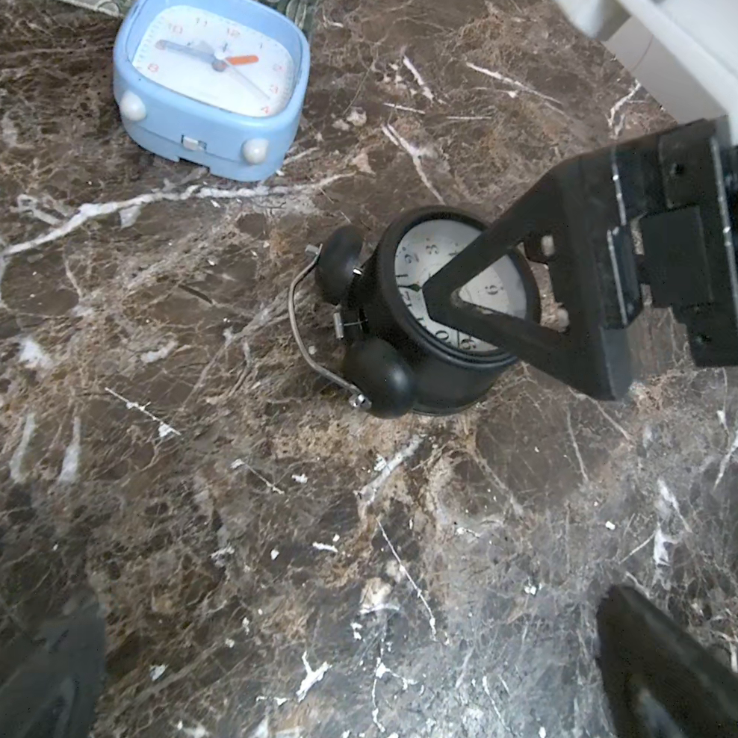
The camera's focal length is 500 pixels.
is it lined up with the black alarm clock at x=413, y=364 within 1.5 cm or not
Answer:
no
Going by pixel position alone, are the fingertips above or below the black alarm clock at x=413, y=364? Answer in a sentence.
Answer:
In the picture, the fingertips are below the black alarm clock at x=413, y=364.
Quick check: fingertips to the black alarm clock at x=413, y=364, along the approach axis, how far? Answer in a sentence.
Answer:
Only counting the approach direction, the black alarm clock at x=413, y=364 is forward of the fingertip plane by 11.8 cm.
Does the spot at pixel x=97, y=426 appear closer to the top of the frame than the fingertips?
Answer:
Yes.
